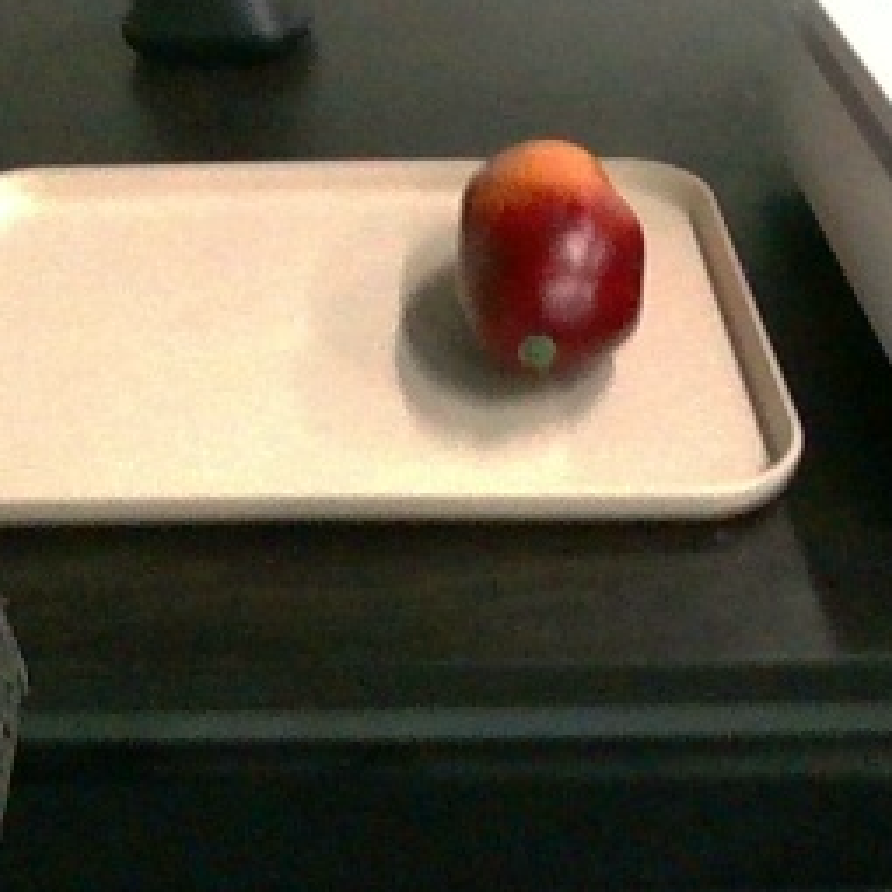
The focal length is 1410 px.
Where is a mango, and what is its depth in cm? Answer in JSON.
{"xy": [550, 257], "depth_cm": 42.6}
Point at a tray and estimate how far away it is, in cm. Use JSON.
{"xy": [141, 348], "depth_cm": 48.0}
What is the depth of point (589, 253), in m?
0.43
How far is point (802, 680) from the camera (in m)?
0.35
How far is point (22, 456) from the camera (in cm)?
42.9
